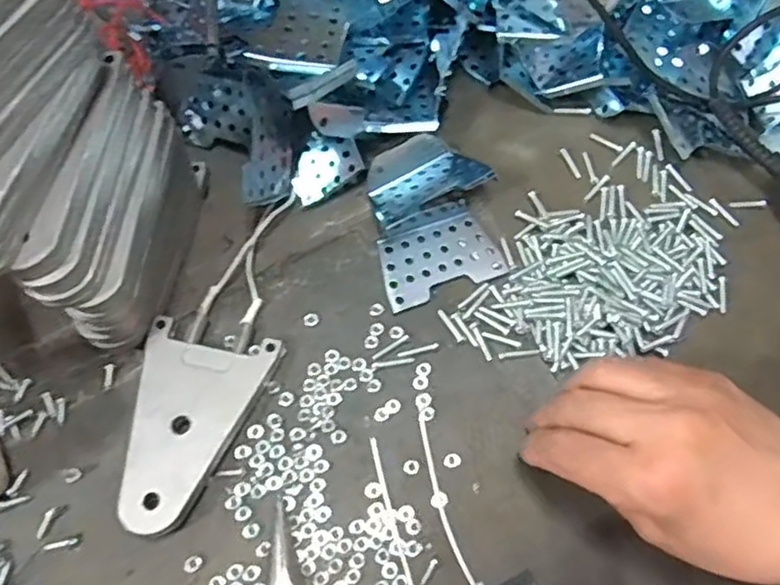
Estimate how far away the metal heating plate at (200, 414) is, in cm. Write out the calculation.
Edges: (167, 318), (126, 531)
Physical size: about 10.9 cm
Size in pixels = sqrt((167 - 126)^2 + (531 - 318)^2) = 217 px
Focal length: about 660 px
Distance = focal length * physical size / size in pixels = 660 * 10.9 / 217 = 33.2 cm
